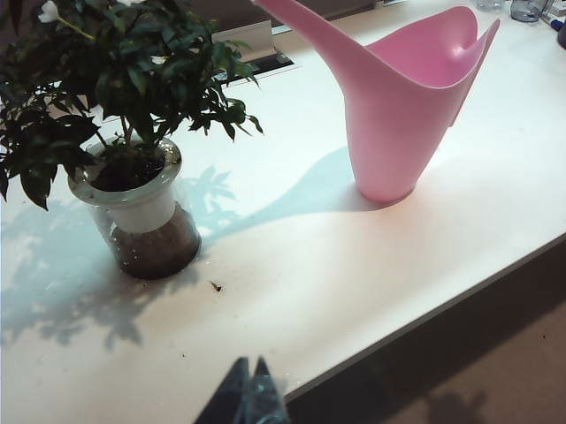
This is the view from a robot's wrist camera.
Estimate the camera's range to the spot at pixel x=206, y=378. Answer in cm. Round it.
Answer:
40 centimeters
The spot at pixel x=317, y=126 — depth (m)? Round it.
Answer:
0.68 meters
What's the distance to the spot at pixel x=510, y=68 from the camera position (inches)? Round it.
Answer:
32 inches
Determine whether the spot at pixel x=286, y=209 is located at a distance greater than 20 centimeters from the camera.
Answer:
Yes
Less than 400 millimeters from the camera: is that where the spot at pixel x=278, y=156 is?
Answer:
No
